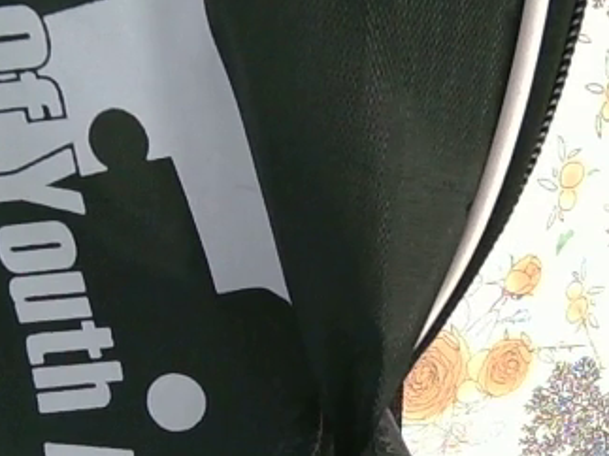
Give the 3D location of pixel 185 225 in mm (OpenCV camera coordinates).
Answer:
(-32, 0, 203)

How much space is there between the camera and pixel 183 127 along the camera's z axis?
19.7cm

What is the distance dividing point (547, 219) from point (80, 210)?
0.591 feet

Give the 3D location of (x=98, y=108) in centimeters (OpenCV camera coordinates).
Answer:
(-5.1, -2.9, 19.3)

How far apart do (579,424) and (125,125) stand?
25.0 centimetres

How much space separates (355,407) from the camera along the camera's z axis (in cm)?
12.9

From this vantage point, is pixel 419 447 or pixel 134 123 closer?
pixel 419 447

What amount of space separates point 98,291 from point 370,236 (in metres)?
0.101

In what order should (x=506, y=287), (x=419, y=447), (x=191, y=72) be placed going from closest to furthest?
(x=419, y=447) → (x=191, y=72) → (x=506, y=287)

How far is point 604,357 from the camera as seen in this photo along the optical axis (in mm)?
326

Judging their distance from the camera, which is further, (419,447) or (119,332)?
(119,332)

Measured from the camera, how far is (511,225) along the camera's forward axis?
11.11 inches

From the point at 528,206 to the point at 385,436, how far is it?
0.600ft

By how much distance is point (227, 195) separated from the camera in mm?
202

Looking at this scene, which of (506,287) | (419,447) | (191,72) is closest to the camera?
(419,447)

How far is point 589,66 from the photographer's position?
280 mm

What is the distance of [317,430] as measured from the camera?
12.4 cm

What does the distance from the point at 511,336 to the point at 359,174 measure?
19.1cm

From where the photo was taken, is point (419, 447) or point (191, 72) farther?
point (191, 72)

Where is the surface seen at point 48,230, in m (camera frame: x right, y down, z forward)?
(-0.067, 0.001, 0.197)

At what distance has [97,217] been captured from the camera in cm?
19.9

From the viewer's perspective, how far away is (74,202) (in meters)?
0.197

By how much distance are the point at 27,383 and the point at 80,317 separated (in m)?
0.024
